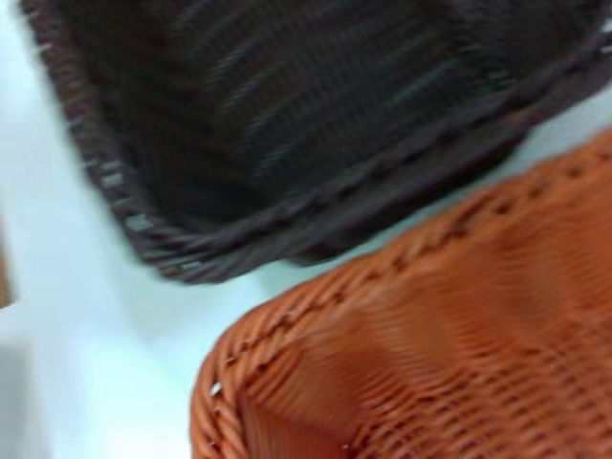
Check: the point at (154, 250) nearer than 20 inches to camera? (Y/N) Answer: Y
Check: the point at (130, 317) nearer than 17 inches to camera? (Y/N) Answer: Y
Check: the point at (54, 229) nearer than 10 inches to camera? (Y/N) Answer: N
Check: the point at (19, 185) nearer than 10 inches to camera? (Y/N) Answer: N
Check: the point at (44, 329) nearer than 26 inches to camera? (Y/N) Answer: Y
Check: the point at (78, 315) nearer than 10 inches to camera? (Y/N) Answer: N
